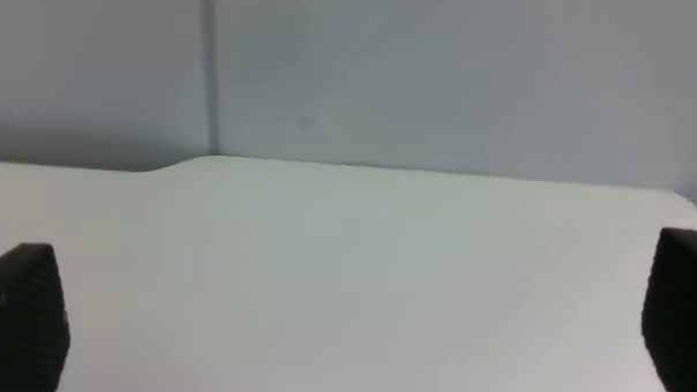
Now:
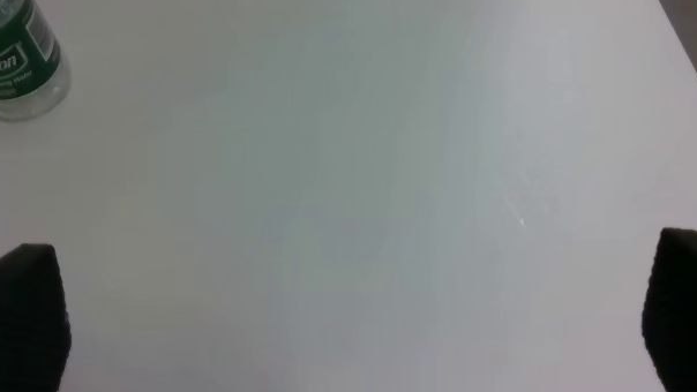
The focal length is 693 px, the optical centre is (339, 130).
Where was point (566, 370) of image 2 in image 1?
out of view
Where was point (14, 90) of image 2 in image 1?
out of view
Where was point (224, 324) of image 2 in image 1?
out of view
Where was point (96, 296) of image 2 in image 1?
out of view
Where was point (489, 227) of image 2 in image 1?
out of view
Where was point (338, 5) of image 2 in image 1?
out of view
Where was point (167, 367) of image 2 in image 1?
out of view
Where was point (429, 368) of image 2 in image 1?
out of view
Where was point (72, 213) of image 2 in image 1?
out of view
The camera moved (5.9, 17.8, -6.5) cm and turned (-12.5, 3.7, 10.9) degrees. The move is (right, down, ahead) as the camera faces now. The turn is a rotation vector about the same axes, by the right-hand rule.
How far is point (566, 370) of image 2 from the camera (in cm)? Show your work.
In image 1: out of view, so can't triangulate
Depth by eye: about 34.0 cm
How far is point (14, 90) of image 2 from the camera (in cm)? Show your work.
In image 1: out of view, so can't triangulate
Depth by eye: about 37.9 cm
